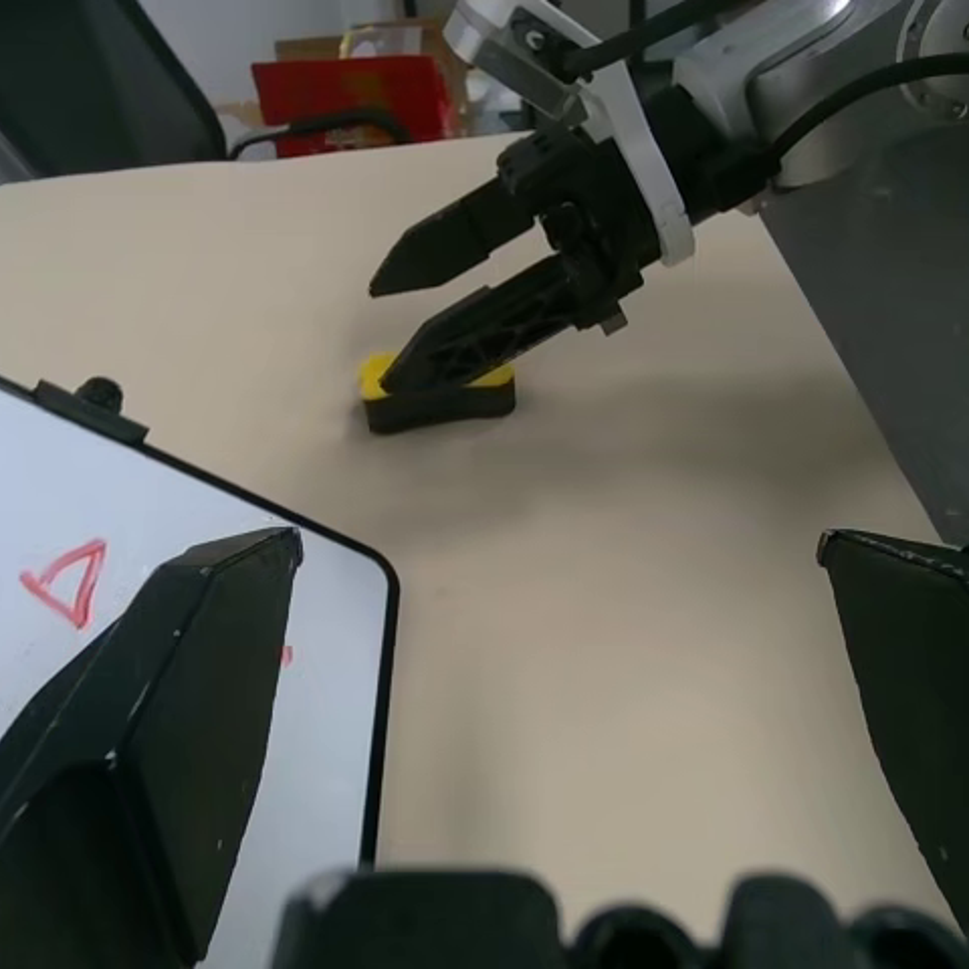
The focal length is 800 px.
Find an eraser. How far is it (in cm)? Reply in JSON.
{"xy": [491, 394], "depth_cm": 34.1}
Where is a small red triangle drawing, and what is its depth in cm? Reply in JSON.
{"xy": [91, 554], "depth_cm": 17.9}
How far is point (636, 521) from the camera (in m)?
0.301
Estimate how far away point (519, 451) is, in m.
0.336
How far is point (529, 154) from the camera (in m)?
0.259
